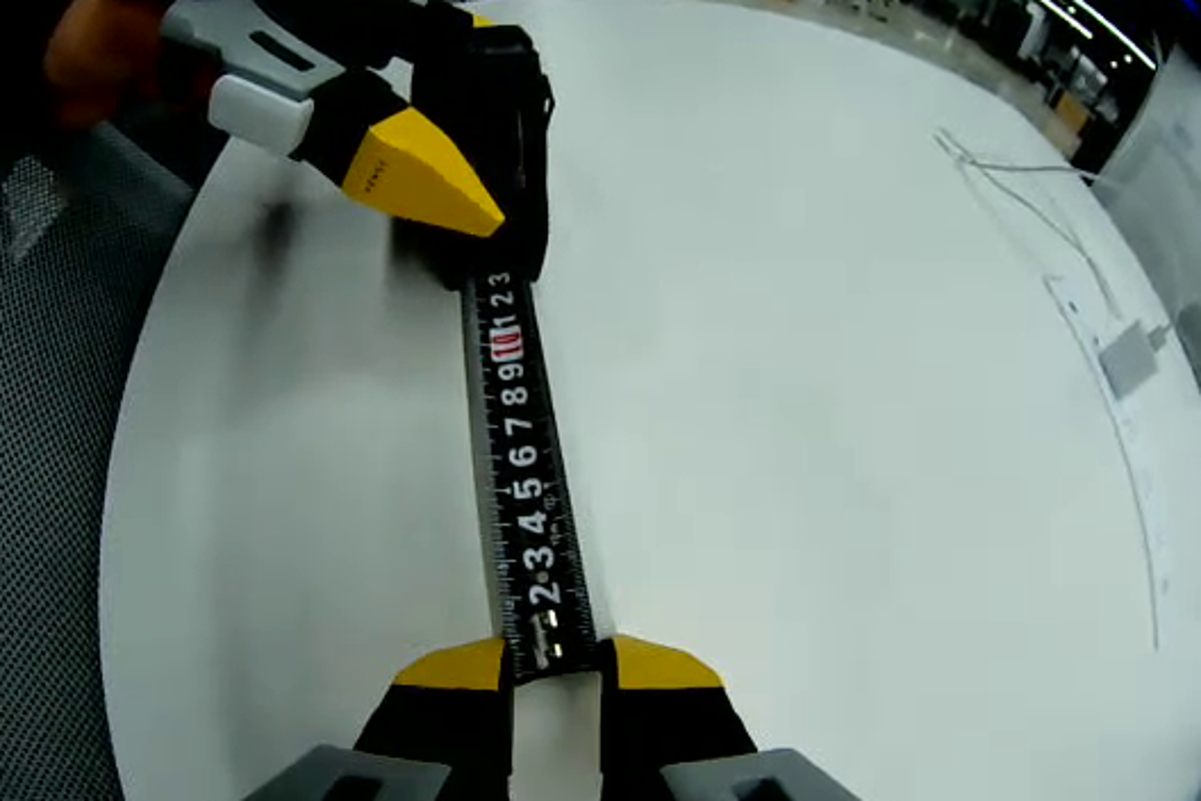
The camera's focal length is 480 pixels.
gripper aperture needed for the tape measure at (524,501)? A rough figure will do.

It measures about 2 centimetres.

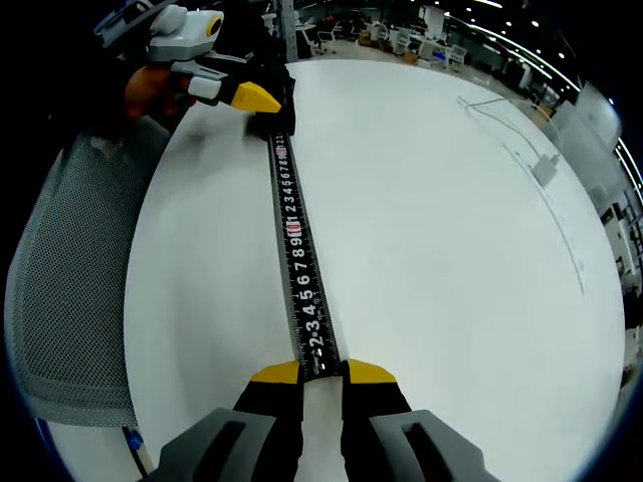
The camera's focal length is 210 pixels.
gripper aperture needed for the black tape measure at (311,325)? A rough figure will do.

It measures about 2 centimetres.

